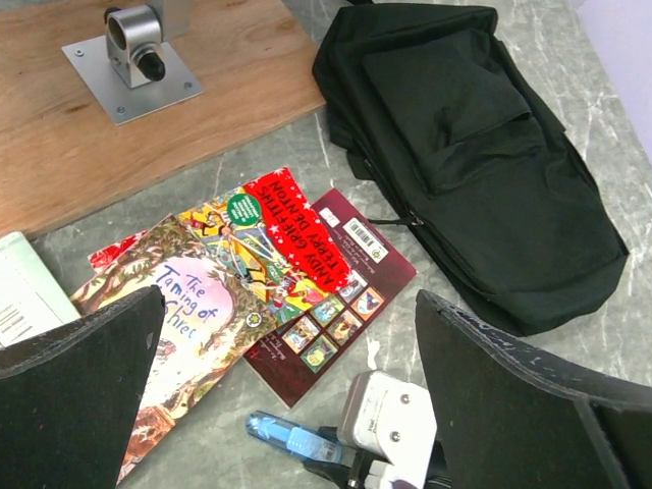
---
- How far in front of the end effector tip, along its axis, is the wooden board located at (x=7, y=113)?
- approximately 0.252 meters
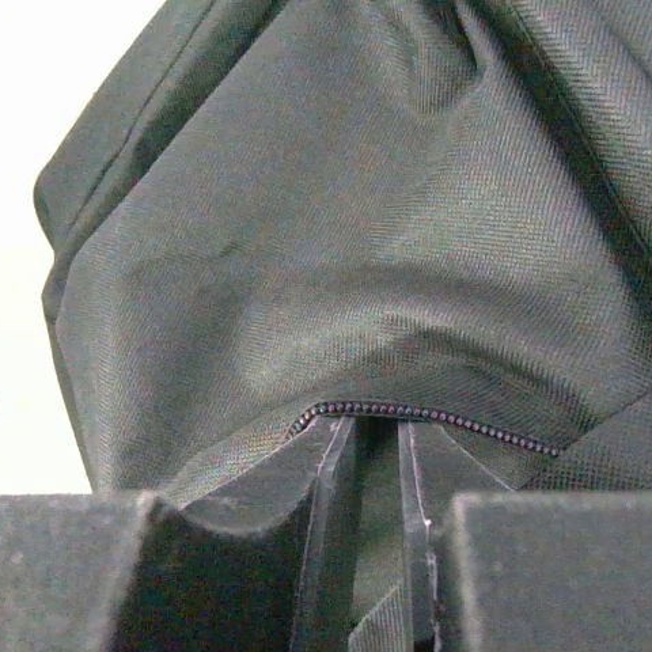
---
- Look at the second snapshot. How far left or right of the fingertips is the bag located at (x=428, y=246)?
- right 0.012 meters
